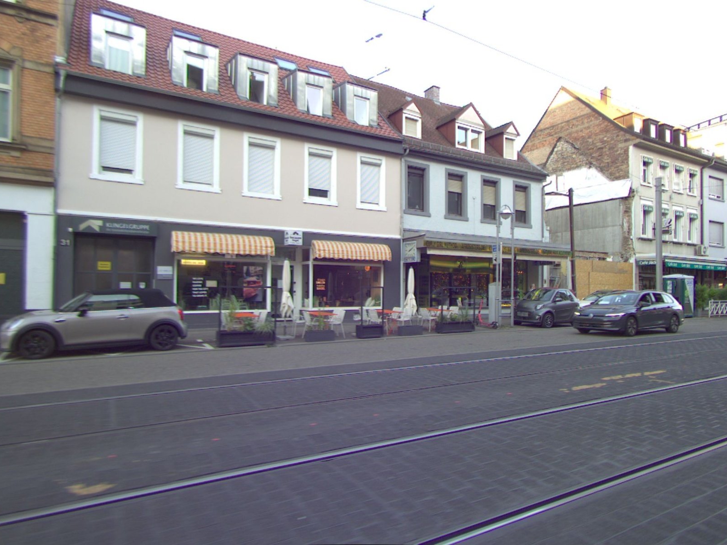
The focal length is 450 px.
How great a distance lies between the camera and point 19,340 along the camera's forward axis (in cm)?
937

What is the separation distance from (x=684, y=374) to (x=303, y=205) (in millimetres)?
13053

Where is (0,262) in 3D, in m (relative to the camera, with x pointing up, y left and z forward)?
(0.28, 10.38, 12.75)

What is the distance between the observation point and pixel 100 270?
45.8 ft

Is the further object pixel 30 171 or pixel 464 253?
pixel 464 253

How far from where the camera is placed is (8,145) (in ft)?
40.9

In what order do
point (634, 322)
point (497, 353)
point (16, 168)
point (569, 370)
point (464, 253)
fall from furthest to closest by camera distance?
1. point (464, 253)
2. point (634, 322)
3. point (16, 168)
4. point (497, 353)
5. point (569, 370)

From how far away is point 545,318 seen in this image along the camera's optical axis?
58.0 ft

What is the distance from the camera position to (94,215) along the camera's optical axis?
1360 centimetres

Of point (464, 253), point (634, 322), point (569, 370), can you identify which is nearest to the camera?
point (569, 370)

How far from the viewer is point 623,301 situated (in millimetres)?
14792

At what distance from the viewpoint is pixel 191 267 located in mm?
20100

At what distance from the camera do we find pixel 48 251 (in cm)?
1301

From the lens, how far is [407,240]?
1884 centimetres

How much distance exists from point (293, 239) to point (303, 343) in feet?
17.9

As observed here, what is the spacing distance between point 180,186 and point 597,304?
14.5m

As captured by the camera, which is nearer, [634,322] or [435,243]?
[634,322]

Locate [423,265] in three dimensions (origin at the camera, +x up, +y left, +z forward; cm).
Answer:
(29, -273, 2031)

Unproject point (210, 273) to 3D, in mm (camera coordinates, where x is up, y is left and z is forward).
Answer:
(-21, 6930, 20255)

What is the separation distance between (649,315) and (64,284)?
18.7 meters

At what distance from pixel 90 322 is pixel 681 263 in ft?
106

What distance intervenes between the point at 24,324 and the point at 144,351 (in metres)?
2.37

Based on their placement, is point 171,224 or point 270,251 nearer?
point 171,224
